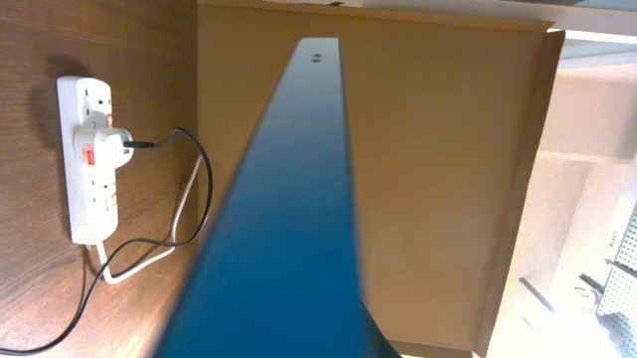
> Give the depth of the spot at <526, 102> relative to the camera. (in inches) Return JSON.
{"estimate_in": 28.0}
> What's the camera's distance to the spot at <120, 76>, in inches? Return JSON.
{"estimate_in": 18.5}
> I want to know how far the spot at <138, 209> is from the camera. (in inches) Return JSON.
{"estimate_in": 21.6}
